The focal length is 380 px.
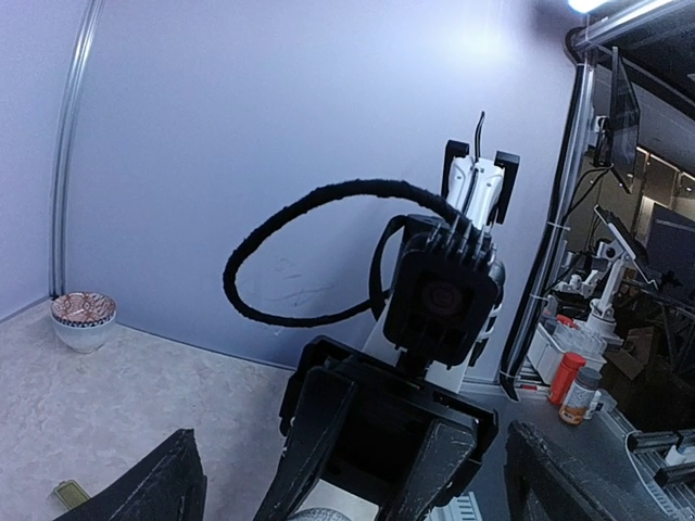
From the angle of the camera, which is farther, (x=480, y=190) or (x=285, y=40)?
(x=285, y=40)

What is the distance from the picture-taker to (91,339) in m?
0.510

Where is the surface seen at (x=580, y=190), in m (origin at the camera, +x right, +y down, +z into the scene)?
(0.446, -0.135, 0.639)

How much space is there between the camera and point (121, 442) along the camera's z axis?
382 millimetres

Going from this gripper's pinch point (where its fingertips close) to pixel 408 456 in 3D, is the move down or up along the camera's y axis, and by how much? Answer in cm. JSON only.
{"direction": "down", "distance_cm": 3.8}

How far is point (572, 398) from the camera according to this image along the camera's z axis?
2.016 ft

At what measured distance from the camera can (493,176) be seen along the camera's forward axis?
40.9cm

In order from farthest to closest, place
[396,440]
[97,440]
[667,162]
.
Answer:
[667,162]
[97,440]
[396,440]

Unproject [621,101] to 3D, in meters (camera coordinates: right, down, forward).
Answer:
(0.468, -0.273, 0.502)

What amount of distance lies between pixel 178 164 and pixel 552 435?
0.855m

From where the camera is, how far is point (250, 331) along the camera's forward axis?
73.9 cm

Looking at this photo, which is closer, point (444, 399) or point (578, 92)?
point (444, 399)

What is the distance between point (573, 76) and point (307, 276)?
66.5 cm

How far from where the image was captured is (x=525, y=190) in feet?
2.195

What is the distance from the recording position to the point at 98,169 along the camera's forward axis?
669 millimetres

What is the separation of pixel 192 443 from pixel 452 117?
2.201 ft

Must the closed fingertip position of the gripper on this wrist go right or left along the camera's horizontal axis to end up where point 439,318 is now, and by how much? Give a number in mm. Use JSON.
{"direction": "right", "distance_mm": 31}

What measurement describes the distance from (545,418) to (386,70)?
2.343 ft

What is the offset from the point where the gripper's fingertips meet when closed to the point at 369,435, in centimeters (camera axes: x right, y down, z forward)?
(0.8, 2.9, 6.9)

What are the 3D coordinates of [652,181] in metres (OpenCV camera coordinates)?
(3.295, -0.859, 3.201)

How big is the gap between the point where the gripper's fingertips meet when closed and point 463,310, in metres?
0.060

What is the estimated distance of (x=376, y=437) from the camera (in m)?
0.162

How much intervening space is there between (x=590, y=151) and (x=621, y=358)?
2528 millimetres

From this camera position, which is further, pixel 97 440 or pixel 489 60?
pixel 489 60

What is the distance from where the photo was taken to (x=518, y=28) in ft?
1.953

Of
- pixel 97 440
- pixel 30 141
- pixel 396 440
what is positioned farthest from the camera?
pixel 30 141

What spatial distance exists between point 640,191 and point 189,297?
441.8cm
